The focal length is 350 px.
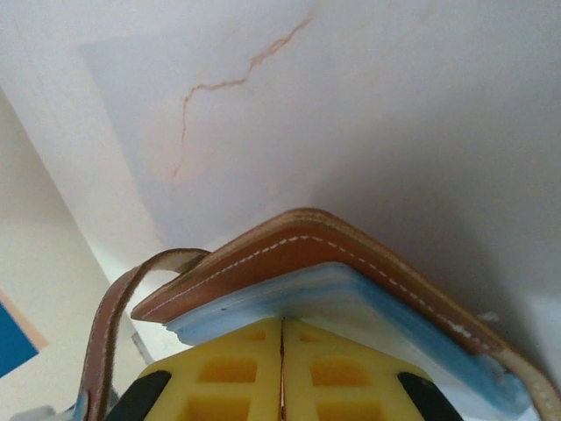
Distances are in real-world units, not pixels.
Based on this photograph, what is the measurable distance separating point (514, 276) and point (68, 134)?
1.073 feet

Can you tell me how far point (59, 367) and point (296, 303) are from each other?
25.48 inches

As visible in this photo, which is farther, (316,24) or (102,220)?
(102,220)

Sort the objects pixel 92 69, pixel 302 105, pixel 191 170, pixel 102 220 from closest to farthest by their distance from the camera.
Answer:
pixel 302 105 < pixel 191 170 < pixel 92 69 < pixel 102 220

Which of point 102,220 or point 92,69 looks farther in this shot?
point 102,220

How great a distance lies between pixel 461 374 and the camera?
0.076 metres

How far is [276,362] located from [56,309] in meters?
0.612

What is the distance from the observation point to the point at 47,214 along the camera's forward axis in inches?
20.36

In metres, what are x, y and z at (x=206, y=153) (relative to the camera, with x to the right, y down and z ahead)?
(-0.031, -0.024, 0.146)

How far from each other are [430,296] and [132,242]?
0.285 m

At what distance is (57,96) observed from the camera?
0.873ft

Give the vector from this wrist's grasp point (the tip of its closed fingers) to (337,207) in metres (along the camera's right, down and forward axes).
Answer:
(0.017, -0.035, 0.012)

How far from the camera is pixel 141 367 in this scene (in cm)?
67.1

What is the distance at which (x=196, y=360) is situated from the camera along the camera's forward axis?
0.068 meters

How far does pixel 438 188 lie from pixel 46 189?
0.578 metres

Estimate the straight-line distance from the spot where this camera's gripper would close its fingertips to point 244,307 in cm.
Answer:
1.3

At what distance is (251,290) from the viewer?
3.58 inches

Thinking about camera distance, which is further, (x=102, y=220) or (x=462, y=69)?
(x=102, y=220)

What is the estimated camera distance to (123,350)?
63.8 centimetres

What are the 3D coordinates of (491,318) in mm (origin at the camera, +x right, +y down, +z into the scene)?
(53, 27, 85)

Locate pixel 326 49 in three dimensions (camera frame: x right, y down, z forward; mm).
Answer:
(12, -39, 83)

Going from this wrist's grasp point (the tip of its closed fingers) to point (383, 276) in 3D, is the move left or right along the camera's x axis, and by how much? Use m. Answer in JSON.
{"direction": "right", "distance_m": 0.021}

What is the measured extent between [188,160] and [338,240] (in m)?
0.107

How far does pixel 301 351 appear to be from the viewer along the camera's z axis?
71 mm

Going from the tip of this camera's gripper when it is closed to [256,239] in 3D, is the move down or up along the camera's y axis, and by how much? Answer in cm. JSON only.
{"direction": "up", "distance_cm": 2.7}

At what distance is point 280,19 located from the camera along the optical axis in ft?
0.291

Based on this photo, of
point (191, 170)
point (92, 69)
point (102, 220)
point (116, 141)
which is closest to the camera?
point (191, 170)
